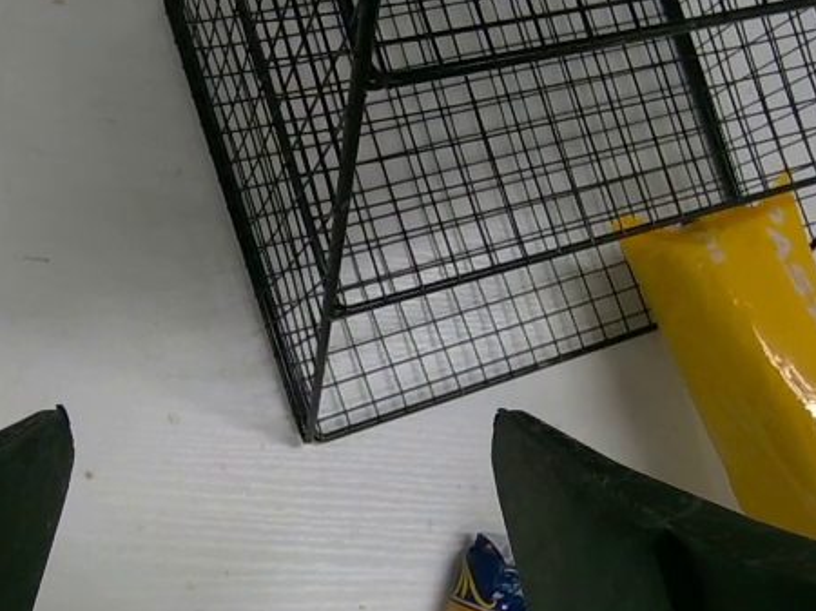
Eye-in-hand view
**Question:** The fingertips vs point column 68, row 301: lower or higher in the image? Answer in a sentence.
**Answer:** In the image, the fingertips appear lower than point column 68, row 301.

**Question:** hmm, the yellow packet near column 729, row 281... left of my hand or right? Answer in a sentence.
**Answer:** In the photo, the yellow packet near column 729, row 281 is found to the right of the gripper.

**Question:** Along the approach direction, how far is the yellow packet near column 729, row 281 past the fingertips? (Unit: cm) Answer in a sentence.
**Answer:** The yellow packet near column 729, row 281 lies ahead of the gripper tips, along the gripper axis, by 11.2 cm.

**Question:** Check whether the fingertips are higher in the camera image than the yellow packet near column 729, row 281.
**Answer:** No.

